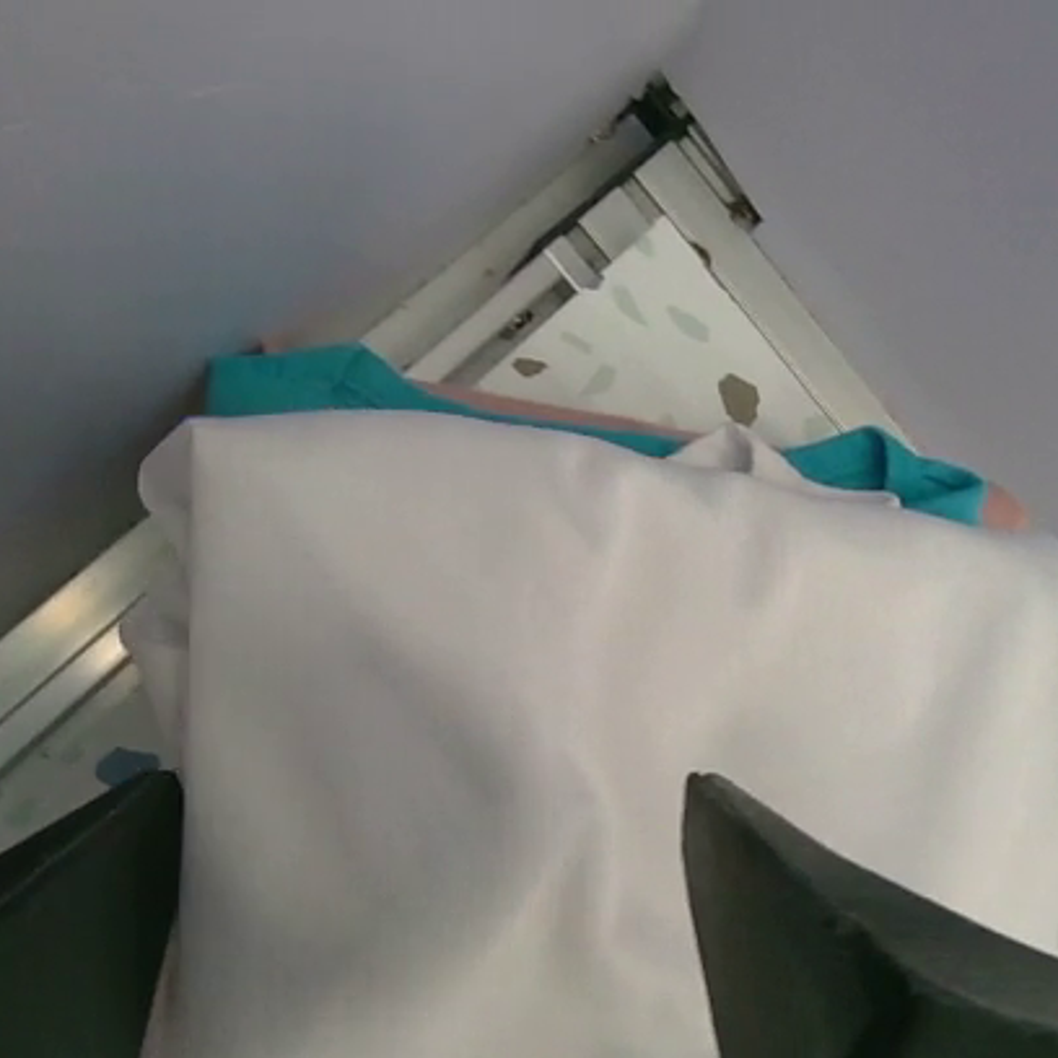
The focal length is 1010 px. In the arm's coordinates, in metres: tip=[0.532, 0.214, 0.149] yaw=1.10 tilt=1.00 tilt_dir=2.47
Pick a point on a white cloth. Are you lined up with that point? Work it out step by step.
White cloth: pixel (444, 649)
Spot straight below the gripper: (423, 796)
Error right in the image ≈ 0.005 m
Error up in the image ≈ 0.023 m
Image right, in the arm's axes = (cos(yaw), sin(yaw)) = (cos(1.10), sin(1.10)) = (0.454, 0.891)
Image up, in the arm's axes = (-sin(yaw), cos(yaw)) = (-0.891, 0.454)
Move = error right * image right + error up * image up = 0.005 * (0.454, 0.891) + 0.023 * (-0.891, 0.454) = (-0.018, 0.015) m
Target = tip + move = (0.532, 0.214) + (-0.018, 0.015) = (0.514, 0.229) m
Distance to move = sqrt((-0.018)^2 + 0.015^2) = 0.023 m
Lined up (within 0.02 m)? 0.023 >= 0.02, so no
